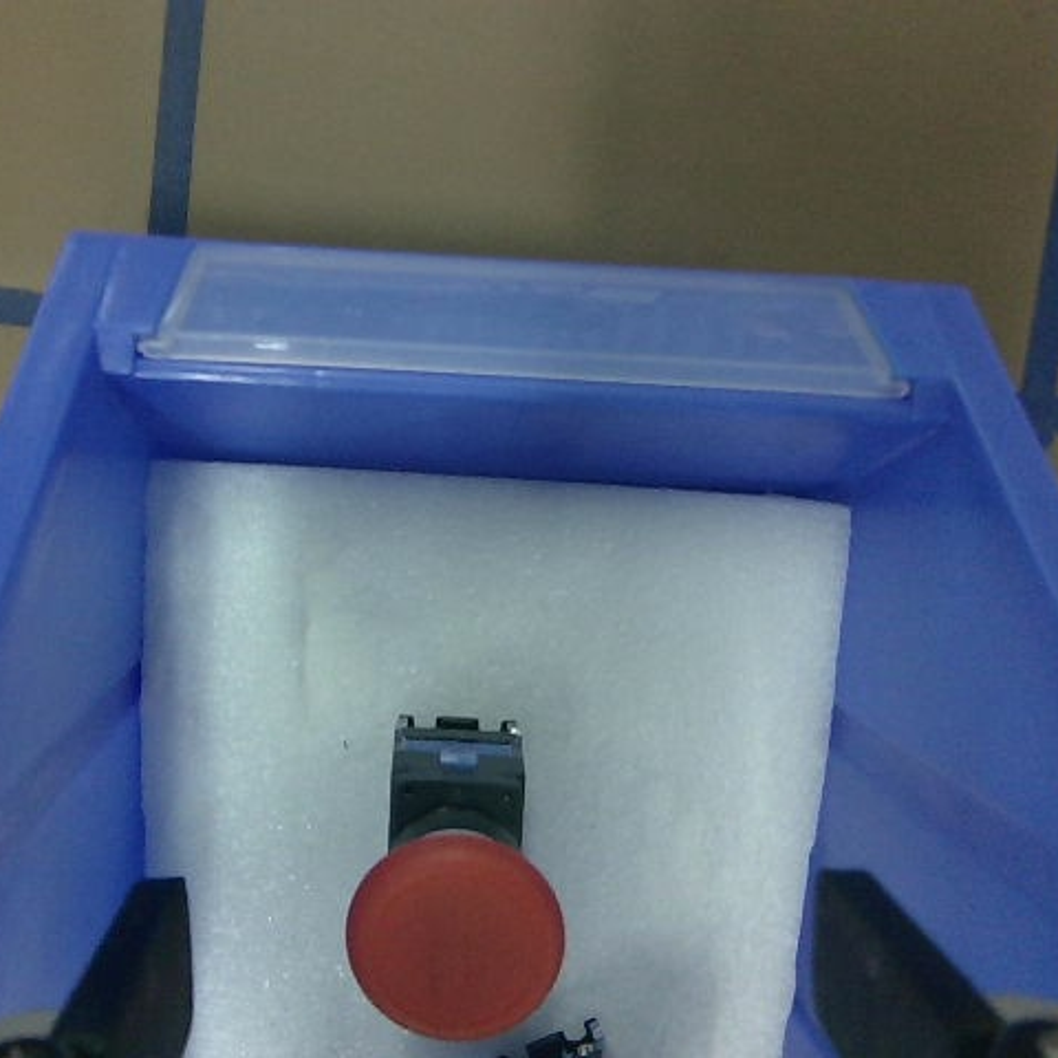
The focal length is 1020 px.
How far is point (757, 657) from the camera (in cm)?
25.2
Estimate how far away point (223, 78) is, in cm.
26.2
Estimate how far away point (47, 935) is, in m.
0.20
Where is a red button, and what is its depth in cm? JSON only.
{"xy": [455, 915], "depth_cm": 17.7}
